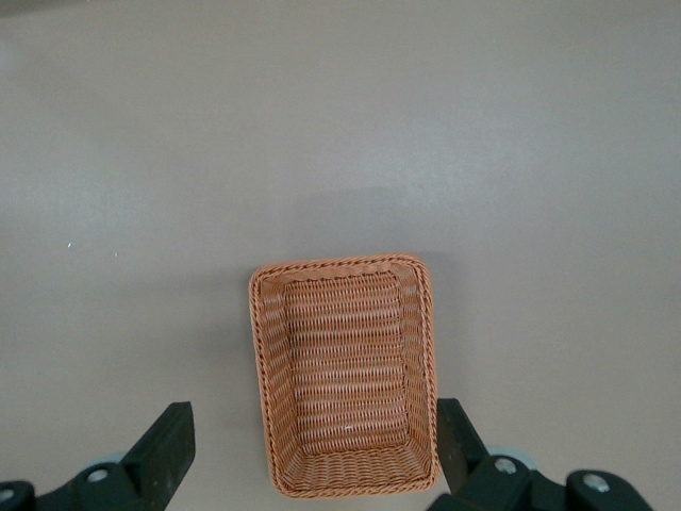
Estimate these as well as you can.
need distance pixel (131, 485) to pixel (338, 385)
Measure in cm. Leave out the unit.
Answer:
54.0
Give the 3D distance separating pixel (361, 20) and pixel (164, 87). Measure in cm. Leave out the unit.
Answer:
29.6
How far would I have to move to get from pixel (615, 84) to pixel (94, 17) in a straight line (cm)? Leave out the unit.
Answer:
74.0
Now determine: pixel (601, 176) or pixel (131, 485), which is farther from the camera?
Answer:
pixel (601, 176)
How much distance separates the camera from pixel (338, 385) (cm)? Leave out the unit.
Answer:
62.0
